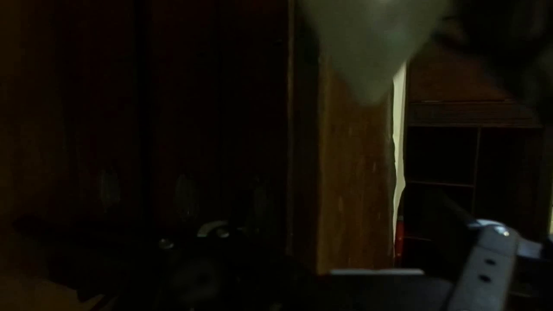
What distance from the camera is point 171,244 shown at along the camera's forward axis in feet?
0.347

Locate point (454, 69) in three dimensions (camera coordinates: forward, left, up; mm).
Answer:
(592, -328, 165)

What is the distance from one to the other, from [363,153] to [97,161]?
59.4 cm

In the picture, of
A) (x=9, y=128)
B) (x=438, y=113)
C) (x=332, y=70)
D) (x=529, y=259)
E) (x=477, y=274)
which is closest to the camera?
(x=477, y=274)

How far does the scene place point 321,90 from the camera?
134 millimetres

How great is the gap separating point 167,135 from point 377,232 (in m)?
0.407

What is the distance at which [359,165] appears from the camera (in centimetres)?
20.4

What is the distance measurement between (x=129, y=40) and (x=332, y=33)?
1.813 feet

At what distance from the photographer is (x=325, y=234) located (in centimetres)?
14.8

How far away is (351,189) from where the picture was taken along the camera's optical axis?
188mm

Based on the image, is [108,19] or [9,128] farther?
[9,128]

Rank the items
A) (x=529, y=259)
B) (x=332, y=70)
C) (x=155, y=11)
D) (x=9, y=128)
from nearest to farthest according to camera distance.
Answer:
(x=529, y=259) < (x=332, y=70) < (x=155, y=11) < (x=9, y=128)

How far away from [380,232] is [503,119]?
41.9 centimetres

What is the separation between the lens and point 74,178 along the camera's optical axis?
66.7 centimetres

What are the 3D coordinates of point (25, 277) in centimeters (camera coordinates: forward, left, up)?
(74.1, 59.1, -28.1)

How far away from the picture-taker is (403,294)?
0.283 feet

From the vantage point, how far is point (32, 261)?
75.4 cm

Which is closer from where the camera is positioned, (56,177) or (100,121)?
(100,121)

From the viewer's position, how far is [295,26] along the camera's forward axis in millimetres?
131

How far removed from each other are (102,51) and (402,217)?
2.116ft

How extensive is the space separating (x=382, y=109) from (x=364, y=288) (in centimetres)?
20.6

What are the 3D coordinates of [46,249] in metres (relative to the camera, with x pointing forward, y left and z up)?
(0.775, 0.567, -0.224)
